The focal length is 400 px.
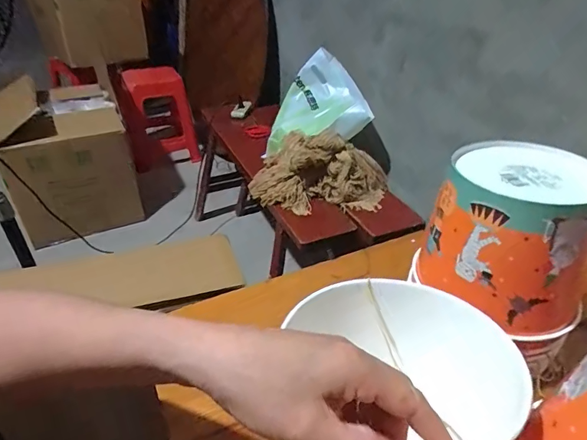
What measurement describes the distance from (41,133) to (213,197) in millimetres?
698

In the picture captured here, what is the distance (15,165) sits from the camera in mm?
1409

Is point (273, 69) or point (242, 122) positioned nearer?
point (242, 122)

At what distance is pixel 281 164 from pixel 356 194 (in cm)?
21.1

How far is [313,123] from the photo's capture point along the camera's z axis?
1.24m

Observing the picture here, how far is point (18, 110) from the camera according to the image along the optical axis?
1.34 meters

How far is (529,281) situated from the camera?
349mm

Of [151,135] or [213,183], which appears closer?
[213,183]

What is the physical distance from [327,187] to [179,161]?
1.41m

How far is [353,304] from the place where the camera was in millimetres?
327

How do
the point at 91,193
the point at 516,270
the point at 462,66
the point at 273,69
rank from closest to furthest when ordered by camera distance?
the point at 516,270 < the point at 462,66 < the point at 91,193 < the point at 273,69

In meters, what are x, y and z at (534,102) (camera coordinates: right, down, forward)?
(0.675, -0.328, 1.141)

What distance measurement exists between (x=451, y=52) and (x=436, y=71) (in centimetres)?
6.6

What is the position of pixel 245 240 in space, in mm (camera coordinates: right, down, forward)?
(-239, 104, 1976)

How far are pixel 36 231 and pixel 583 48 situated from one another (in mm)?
1842

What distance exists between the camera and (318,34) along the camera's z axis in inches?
60.78

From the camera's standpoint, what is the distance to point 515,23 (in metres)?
1.06

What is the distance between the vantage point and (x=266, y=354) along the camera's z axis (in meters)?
0.21

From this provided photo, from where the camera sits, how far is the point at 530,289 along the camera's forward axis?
13.87 inches

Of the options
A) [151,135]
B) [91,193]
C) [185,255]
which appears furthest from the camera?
[151,135]

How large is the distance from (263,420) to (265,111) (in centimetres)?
142.1

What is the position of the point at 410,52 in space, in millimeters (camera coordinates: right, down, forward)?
(352, -506, 1218)

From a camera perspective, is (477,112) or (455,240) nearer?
(455,240)
